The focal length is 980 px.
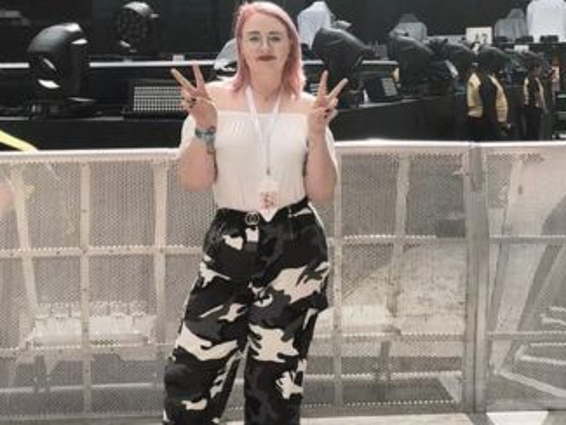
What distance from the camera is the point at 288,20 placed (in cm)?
284

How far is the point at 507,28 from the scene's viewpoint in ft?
83.8

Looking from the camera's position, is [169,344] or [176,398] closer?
[176,398]

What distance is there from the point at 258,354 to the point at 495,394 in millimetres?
1590

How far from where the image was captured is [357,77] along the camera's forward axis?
1096 centimetres

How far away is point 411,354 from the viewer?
406 centimetres

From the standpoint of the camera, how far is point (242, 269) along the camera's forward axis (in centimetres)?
280

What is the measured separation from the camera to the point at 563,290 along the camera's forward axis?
404 centimetres

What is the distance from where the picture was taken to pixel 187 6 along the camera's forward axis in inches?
933

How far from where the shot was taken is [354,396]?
4092 millimetres

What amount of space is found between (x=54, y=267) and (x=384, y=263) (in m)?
1.31

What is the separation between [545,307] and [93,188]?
1891 mm

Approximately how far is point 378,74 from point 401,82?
1.98m

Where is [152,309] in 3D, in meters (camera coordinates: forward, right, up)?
(3.93, -0.52, -0.38)

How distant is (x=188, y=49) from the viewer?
24.0 metres

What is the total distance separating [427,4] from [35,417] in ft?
88.0

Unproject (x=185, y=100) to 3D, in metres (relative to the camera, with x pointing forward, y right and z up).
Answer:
(2.77, -0.27, 0.32)

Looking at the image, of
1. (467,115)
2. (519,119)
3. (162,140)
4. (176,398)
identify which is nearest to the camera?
(176,398)

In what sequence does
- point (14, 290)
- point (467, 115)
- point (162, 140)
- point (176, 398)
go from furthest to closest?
point (467, 115) → point (162, 140) → point (14, 290) → point (176, 398)

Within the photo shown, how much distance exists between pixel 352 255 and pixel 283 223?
1.20 meters

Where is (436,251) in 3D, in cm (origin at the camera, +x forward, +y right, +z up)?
(395, 62, -16)

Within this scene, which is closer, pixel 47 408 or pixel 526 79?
pixel 47 408

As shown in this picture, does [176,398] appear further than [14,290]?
No
